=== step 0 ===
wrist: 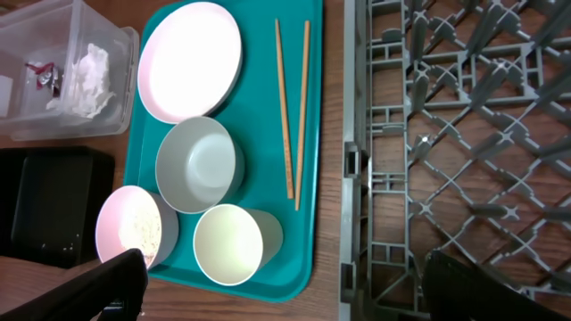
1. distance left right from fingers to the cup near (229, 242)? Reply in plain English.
5.4 centimetres left, roughly.
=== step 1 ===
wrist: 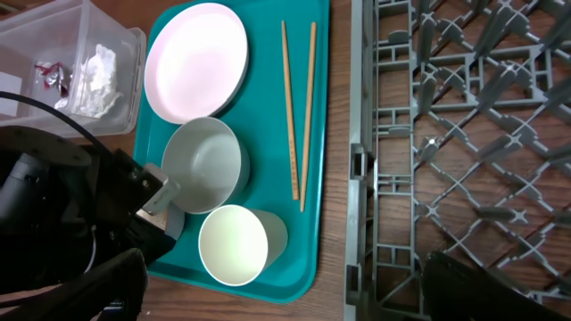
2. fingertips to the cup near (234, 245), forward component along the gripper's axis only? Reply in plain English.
15.6 centimetres ahead.
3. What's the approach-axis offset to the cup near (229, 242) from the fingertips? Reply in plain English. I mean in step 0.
About 15.6 centimetres, forward only.
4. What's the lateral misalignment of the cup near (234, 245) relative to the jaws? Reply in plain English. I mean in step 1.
Looks like 5.0 centimetres left.
